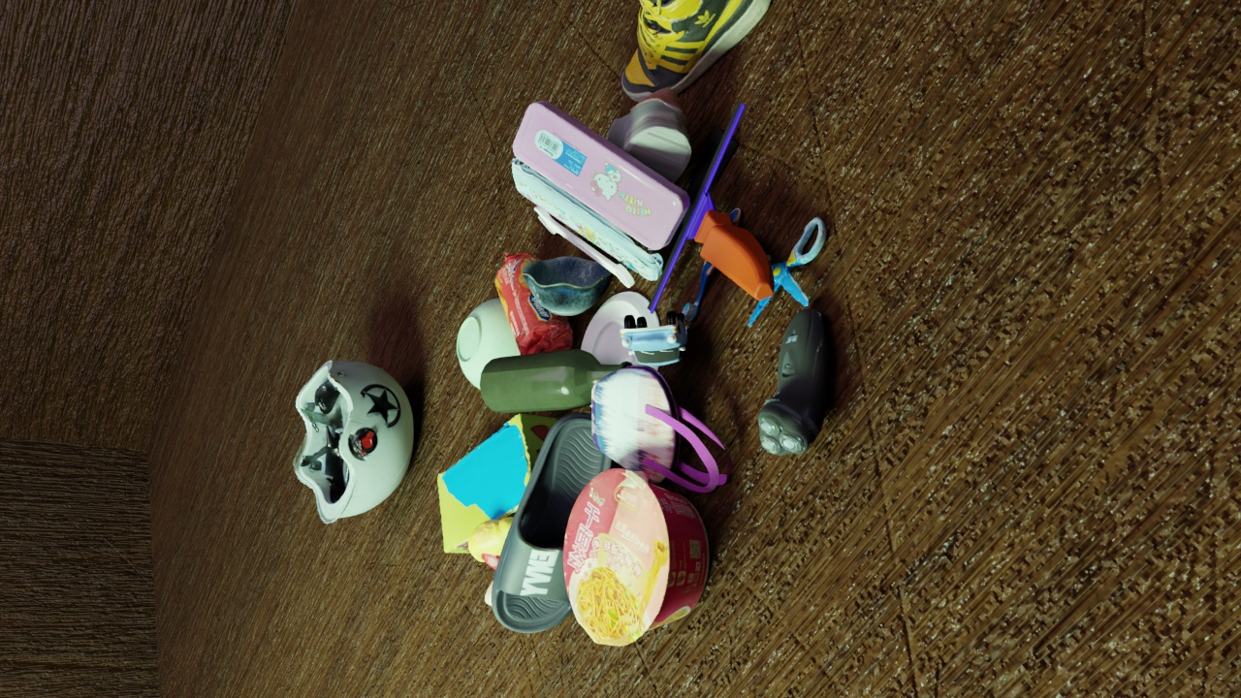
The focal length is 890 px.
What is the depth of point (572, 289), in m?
1.097
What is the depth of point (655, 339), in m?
0.897
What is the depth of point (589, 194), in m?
0.980
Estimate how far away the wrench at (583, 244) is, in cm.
114.0
